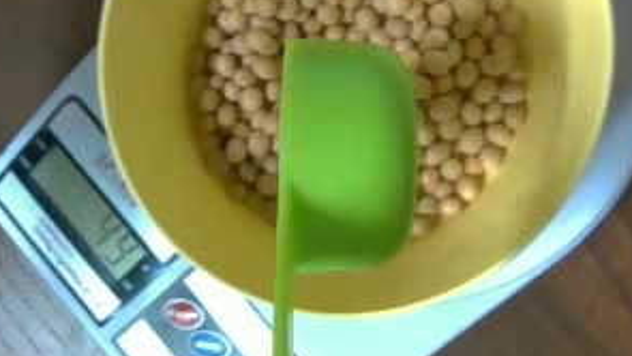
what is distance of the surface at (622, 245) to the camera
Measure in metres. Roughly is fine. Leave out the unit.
0.23
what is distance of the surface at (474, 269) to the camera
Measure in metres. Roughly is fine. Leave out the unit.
0.16
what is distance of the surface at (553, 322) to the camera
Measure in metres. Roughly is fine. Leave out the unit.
0.24
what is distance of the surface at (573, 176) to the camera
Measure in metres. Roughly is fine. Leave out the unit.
0.15
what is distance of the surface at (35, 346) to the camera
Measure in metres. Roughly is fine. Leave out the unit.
0.27
